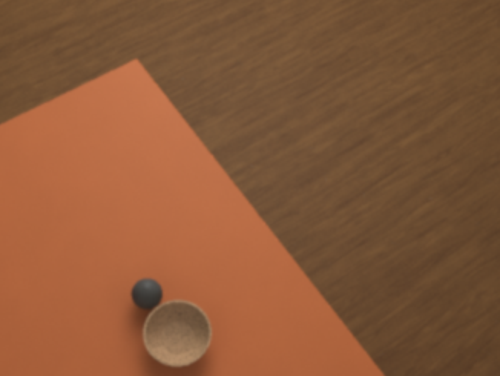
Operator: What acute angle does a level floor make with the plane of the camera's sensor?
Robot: about 30 degrees
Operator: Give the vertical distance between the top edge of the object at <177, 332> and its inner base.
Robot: about 0.023 metres
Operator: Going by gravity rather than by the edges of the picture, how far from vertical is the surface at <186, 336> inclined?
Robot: about 88 degrees
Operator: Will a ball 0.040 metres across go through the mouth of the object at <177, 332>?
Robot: yes
